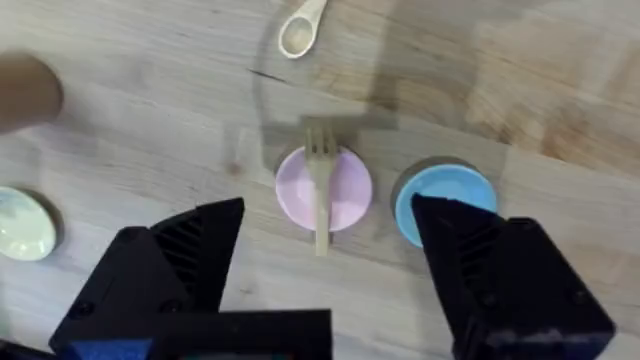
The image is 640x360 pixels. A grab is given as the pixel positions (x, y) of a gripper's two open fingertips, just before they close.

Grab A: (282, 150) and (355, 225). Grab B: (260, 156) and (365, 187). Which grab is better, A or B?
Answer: A

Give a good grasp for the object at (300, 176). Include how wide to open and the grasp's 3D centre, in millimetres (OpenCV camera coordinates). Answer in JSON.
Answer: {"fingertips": [[270, 176], [374, 203]], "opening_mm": 90, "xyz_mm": [-1, 13, 306]}

